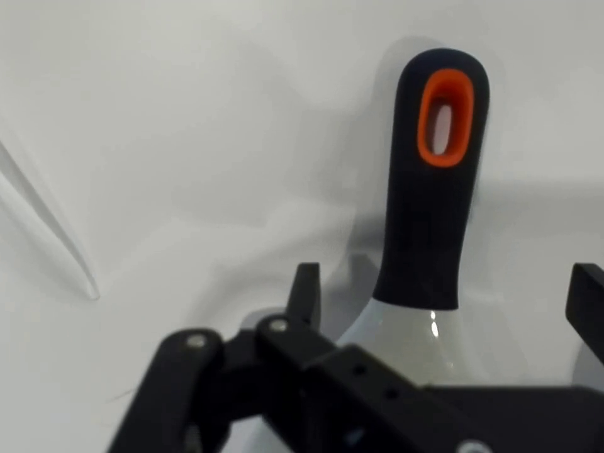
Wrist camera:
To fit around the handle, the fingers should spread three centimetres.
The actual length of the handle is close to eleven centimetres.
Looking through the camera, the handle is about eighteen centimetres away.
